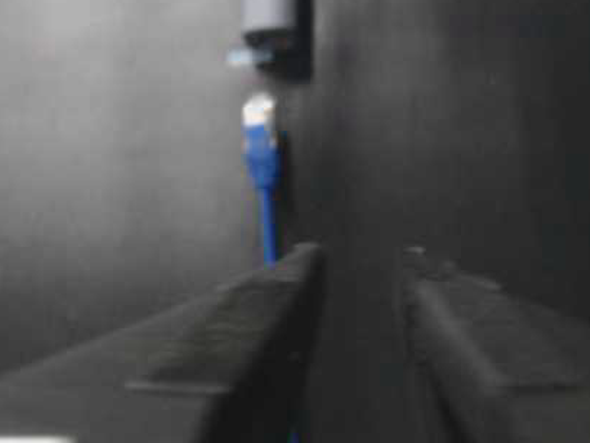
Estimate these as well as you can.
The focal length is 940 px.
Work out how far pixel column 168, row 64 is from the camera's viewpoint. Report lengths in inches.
roughly 15.3 inches
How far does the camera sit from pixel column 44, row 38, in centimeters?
roughly 39.6 centimeters
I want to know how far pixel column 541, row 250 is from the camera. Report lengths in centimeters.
roughly 35.1 centimeters
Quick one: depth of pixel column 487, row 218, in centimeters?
roughly 35.7 centimeters
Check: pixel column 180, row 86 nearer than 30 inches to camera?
yes
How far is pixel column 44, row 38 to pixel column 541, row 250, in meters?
roughly 0.219 meters
